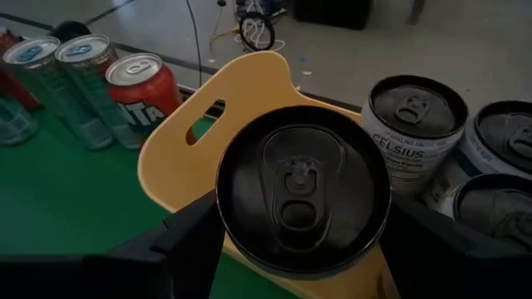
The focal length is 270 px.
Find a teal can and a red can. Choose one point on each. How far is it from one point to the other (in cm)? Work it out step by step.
Teal can: at (30, 61), depth ≈ 26.3 cm
Red can: at (143, 87), depth ≈ 25.3 cm
Gap across the image ≈ 11.9 cm
Depth gap = 26.3 - 25.3 = 1.0 cm
Total distance = √(gap across the image² + depth gap²) = √(11.9² + 1.0²) = 11.9 cm
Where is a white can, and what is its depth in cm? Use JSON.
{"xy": [492, 150], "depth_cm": 13.5}
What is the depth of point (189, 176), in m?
0.256
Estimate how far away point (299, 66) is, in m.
1.920
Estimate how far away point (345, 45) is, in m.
2.063
